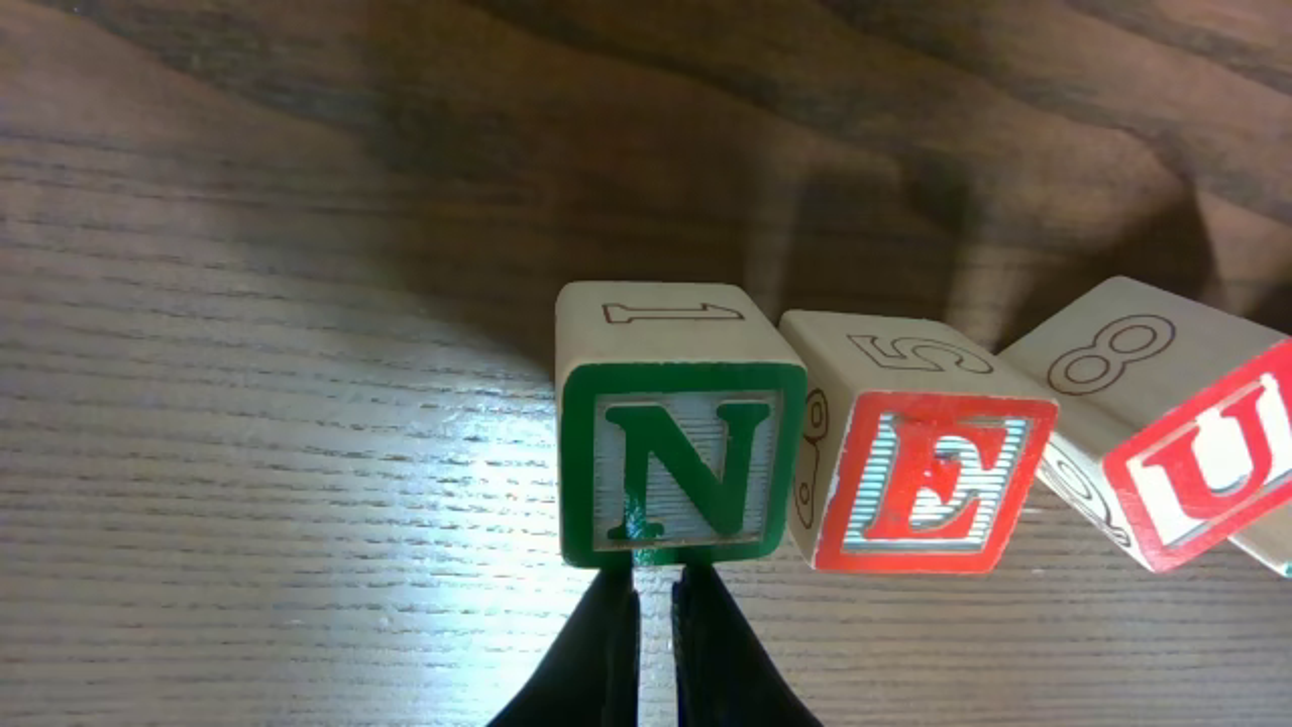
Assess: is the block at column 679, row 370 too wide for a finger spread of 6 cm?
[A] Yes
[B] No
[B]
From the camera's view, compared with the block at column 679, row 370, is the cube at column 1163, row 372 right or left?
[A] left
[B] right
[B]
